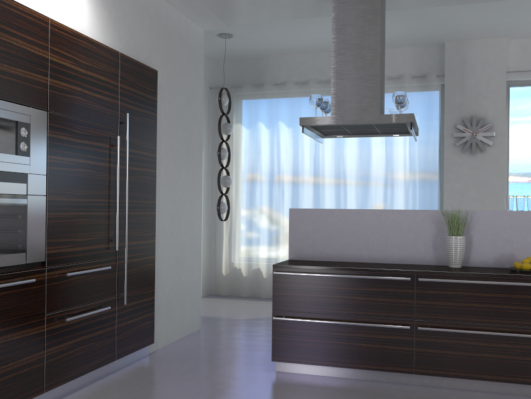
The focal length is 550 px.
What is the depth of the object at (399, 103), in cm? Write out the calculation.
Edges: (395, 91), (401, 113)
True size: about 19.4 cm
Size in pixels = sqrt((401 - 395)^2 + (113 - 91)^2) = 23 px
Distance = focal length * true size / size in pixels = 550 * 19.4 / 23 = 463.9 cm
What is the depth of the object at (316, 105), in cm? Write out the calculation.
Edges: (319, 94), (315, 116)
True size: about 20.0 cm
Size in pixels = sqrt((319 - 315)^2 + (116 - 94)^2) = 22 px
Distance = focal length * true size / size in pixels = 550 * 20.0 / 22 = 500.0 cm
